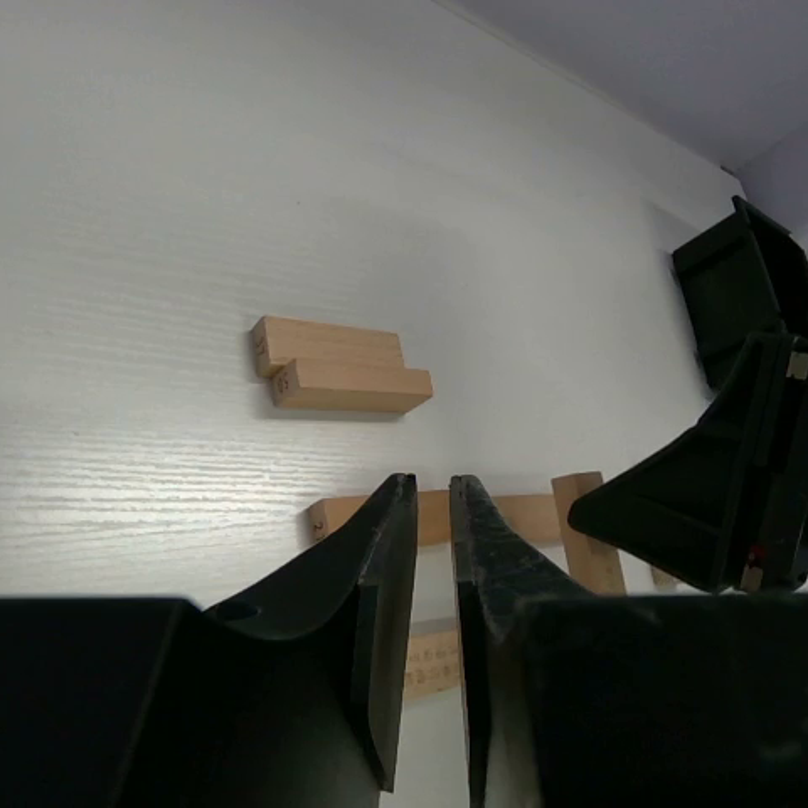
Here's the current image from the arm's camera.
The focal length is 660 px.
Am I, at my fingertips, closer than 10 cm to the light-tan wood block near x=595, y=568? No.
